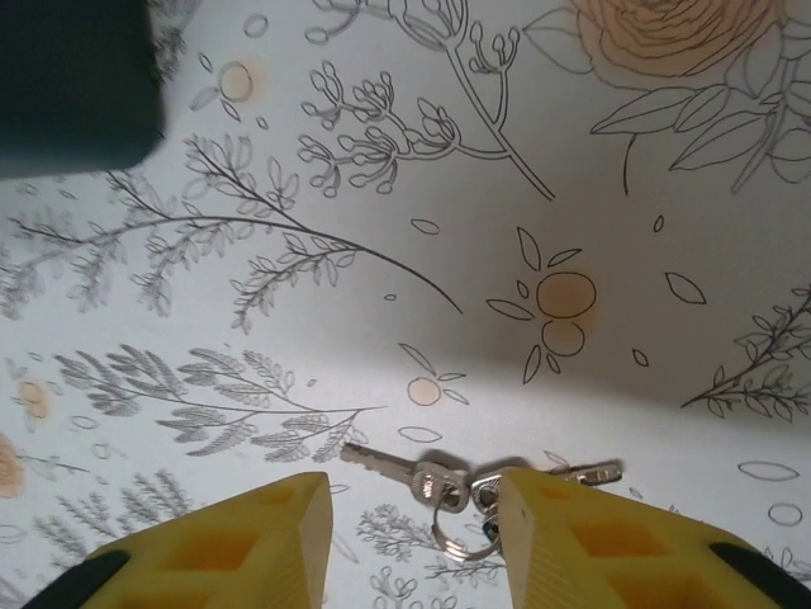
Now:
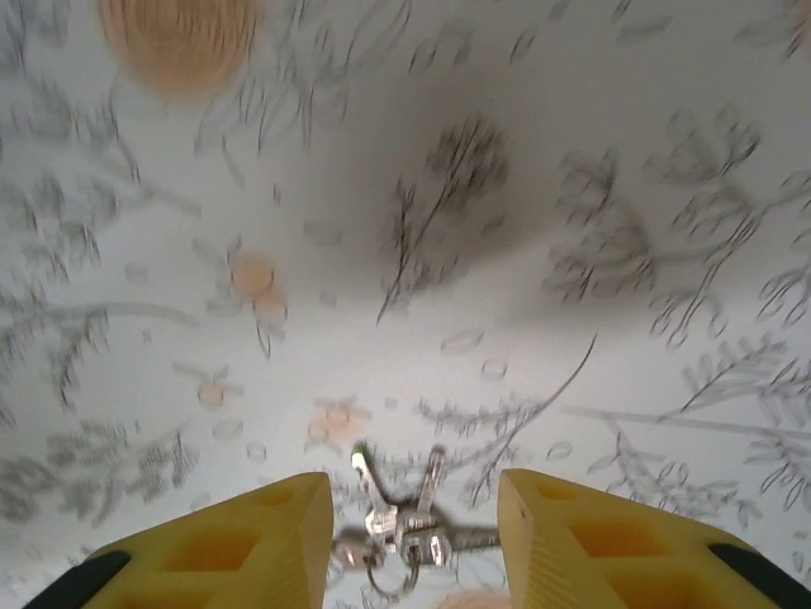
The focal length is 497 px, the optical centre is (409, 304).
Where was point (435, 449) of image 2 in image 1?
hidden
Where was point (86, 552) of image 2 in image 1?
[163, 481]
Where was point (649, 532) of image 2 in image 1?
on the gripper
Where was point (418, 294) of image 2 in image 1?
[747, 403]
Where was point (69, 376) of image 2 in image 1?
[264, 299]
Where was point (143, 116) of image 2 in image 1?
[549, 71]
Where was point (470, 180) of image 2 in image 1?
out of view
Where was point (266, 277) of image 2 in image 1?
[580, 305]
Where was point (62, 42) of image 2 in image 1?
out of view
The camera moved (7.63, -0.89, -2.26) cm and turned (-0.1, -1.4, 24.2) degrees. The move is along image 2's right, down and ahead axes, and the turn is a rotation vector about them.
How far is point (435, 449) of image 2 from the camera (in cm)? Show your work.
Match in image 1: hidden, so can't triangulate
Depth by eye: about 14.3 cm
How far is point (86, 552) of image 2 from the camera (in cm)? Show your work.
Match in image 1: (163, 481)
Lens distortion: small
With the camera's turn undone = (163, 481) rotated by (0.1, 1.4, -24.2) degrees = (270, 560)
Shift in x = 270 - 86 = 184 px
Pixels from centre = 270 - 409 = -139 px
Depth = (focal length * move right - pixels from centre * move ahead) / shift = (497 * 7.63 - (-139) * (-2.26)) / 184 = (3792.11 - 314.14) / 184 = 3477.97 / 184 = 18.9 cm
